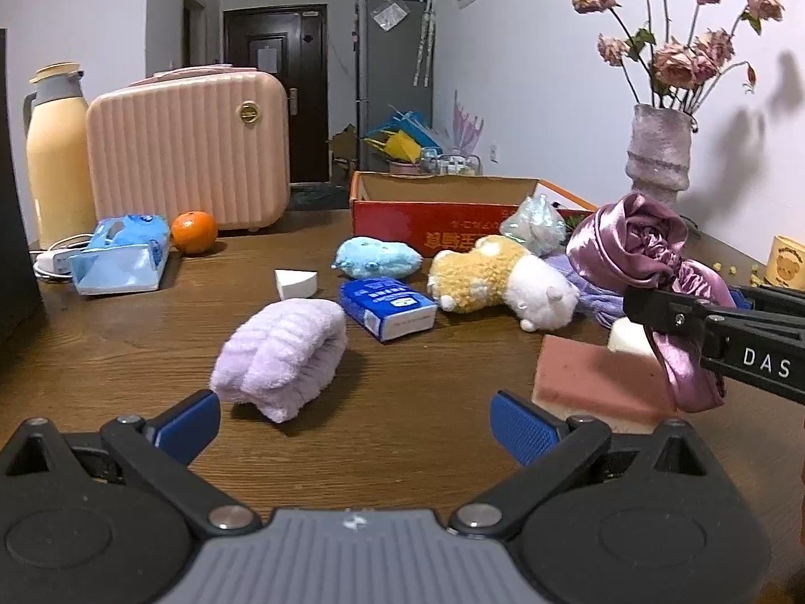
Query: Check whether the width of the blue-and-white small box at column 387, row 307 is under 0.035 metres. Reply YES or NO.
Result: NO
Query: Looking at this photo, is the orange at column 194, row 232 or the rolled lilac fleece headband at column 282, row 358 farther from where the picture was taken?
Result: The orange
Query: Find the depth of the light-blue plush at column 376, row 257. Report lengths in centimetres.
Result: 43.0 centimetres
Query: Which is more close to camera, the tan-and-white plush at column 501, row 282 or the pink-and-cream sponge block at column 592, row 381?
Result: The pink-and-cream sponge block
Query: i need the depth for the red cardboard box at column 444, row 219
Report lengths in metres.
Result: 0.494 metres
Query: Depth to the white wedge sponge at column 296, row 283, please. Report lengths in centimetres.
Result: 40.5 centimetres
